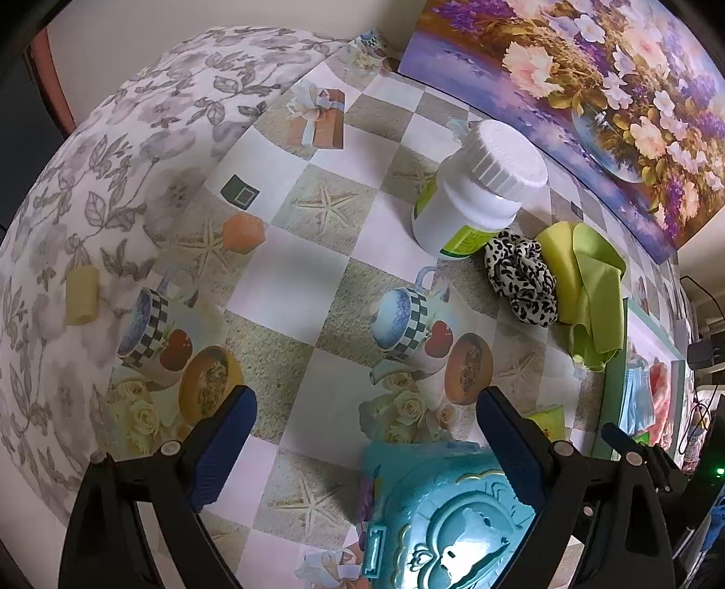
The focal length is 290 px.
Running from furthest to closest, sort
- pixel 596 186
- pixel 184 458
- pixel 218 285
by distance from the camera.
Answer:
pixel 596 186
pixel 218 285
pixel 184 458

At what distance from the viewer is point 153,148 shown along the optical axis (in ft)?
0.645

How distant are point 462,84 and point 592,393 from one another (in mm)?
394

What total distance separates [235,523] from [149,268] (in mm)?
186

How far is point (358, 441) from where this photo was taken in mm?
163

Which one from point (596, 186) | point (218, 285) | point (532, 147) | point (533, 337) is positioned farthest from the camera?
point (596, 186)

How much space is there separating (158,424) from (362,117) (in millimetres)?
311

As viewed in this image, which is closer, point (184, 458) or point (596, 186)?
point (184, 458)

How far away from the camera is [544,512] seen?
0.042 metres

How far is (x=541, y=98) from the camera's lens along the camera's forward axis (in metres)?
0.252

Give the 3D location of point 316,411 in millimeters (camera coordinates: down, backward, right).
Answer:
(71, -164, -28)

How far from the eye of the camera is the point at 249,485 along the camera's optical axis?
5.47 inches

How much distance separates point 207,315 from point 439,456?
0.153m

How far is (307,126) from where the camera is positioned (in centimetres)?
22.3

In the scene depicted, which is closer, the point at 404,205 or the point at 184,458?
the point at 184,458

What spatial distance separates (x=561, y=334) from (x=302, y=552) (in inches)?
11.09

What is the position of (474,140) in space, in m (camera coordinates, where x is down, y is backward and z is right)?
(-0.081, -0.126, 0.058)

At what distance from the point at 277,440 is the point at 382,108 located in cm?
31.6

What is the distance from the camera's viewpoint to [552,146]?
0.299 meters

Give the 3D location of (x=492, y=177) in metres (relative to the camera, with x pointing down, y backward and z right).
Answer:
(-0.061, -0.128, 0.066)

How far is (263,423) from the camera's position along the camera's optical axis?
0.504 feet

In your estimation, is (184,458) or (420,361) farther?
(420,361)

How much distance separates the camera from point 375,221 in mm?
212
